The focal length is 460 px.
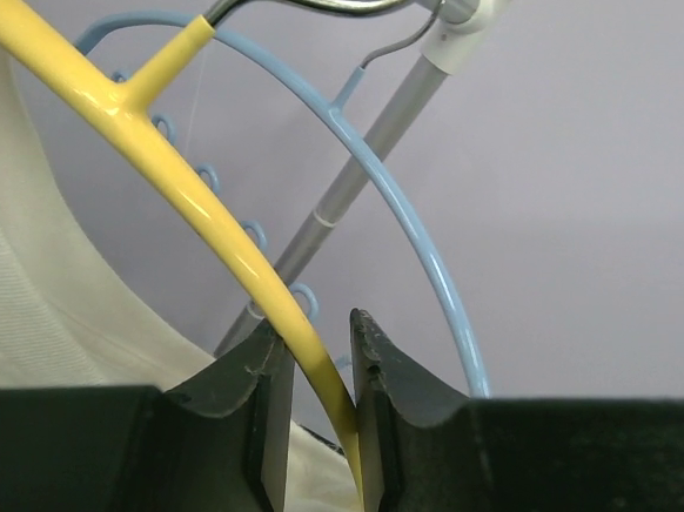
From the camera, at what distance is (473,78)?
385 mm

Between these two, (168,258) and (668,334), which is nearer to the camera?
(668,334)

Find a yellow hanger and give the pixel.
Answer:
(189,189)

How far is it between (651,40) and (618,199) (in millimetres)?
130

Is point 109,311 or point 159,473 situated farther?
point 109,311

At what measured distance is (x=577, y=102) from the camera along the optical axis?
38.1cm

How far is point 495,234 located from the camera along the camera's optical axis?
45.2cm

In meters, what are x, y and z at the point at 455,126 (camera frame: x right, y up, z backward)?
(0.100, 0.115, -0.408)

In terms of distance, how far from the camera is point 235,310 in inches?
22.41

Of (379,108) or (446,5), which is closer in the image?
(446,5)

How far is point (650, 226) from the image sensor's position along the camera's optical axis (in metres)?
0.422

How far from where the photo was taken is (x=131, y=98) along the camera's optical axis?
0.300ft

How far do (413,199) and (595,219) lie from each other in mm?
168

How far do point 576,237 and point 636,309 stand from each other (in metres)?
0.107

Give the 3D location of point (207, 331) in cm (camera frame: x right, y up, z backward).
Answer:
(-17.8, -10.0, -59.9)

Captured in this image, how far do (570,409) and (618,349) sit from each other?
543 millimetres

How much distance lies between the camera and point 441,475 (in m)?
0.048

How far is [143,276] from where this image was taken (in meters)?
0.574
